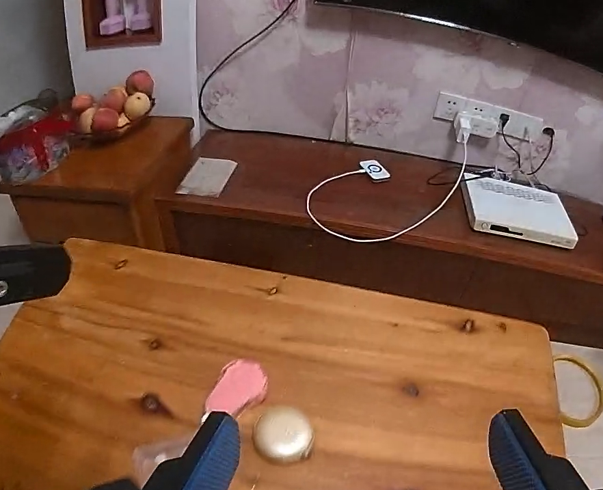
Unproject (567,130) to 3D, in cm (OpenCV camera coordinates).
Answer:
(80.9, -39.3, 110.1)

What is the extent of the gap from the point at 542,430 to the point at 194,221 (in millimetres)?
982

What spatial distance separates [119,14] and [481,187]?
1.220 metres

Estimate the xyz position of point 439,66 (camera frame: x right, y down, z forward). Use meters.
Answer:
(0.373, -0.524, 1.088)

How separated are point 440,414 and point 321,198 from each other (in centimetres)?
79.1

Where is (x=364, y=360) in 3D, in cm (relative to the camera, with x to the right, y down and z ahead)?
(6.3, 11.8, 41.6)

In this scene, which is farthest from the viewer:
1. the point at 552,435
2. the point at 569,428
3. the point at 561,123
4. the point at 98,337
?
the point at 561,123

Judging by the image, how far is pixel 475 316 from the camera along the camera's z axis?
0.463 m

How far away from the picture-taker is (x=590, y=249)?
1.027 meters

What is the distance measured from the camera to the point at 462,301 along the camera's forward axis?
1.138 meters

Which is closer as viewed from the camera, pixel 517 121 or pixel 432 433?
pixel 432 433

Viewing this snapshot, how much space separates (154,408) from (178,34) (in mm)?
1052

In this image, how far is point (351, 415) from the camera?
0.370 m

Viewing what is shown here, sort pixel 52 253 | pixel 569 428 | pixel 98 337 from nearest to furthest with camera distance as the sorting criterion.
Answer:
pixel 52 253 → pixel 98 337 → pixel 569 428

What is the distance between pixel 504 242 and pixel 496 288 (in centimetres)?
14.4

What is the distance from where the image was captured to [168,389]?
15.06 inches

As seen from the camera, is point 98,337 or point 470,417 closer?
point 470,417

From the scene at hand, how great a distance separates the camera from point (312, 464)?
33.3 centimetres

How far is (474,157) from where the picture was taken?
1.245 metres

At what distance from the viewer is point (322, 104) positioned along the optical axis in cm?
125.6

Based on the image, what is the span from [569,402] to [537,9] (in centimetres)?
116.0

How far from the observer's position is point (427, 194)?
1.142m
